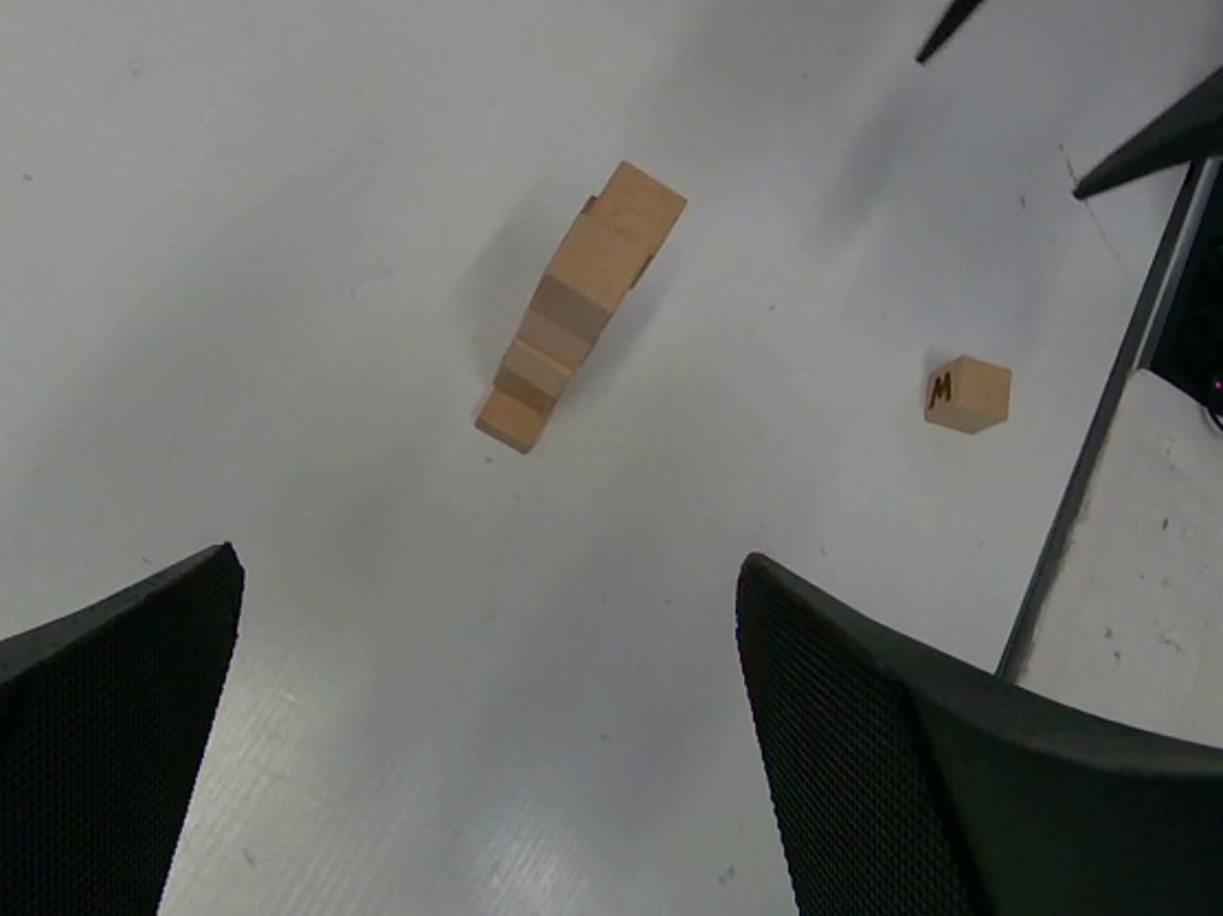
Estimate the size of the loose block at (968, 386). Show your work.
True span: about 4.2 cm
Edge pixels: (964, 433), (971, 357)
Span in pixels = sqrt((971 - 964)^2 + (433 - 357)^2) = 76 px
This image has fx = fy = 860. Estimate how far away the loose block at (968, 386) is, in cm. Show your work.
Depth = focal length * true span / span in pixels = 860 * 4.2 / 76 = 47.5 cm
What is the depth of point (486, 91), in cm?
48.5
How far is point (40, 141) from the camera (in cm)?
43.2
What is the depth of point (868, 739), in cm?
9.3
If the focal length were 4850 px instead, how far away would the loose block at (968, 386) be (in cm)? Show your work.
Depth = focal length * true span / span in pixels = 4850 * 4.2 / 76 = 268.0 cm
